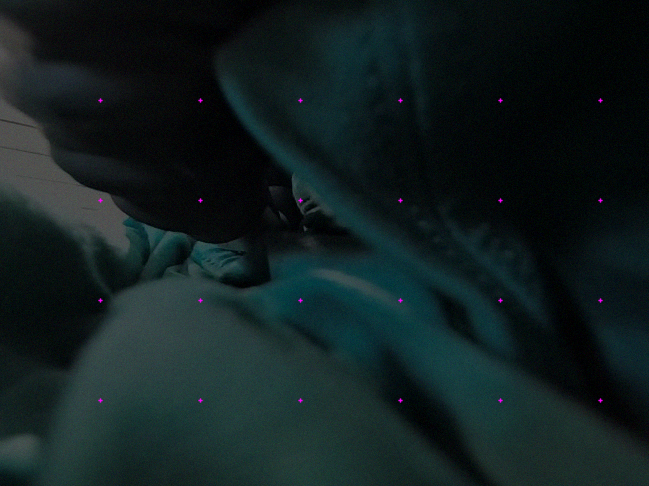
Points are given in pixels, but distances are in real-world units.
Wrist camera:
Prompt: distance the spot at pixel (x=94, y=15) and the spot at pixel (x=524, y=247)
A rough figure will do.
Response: 64 millimeters

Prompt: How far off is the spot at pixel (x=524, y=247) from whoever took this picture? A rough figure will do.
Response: 46 millimeters

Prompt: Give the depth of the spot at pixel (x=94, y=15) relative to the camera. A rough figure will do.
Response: 39 millimeters

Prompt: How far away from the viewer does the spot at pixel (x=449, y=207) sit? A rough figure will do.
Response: 47 millimeters

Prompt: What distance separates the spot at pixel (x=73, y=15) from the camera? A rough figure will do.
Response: 40 millimeters

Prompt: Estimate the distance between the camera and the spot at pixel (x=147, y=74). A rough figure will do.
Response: 45 millimeters

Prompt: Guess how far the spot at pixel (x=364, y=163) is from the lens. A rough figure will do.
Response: 48 millimeters

